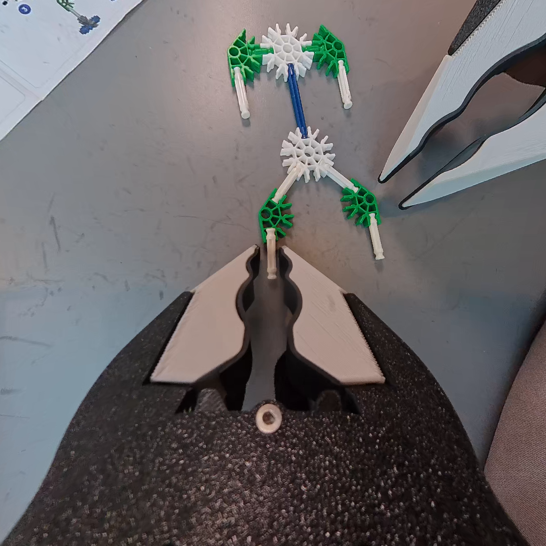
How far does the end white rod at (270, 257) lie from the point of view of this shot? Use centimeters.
15.2

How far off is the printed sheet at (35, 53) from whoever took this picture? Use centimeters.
14.5

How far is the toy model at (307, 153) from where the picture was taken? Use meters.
0.165

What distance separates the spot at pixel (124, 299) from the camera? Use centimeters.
14.4

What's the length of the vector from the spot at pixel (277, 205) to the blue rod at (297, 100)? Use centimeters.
7.7

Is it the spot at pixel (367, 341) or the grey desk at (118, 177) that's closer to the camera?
spot at pixel (367, 341)

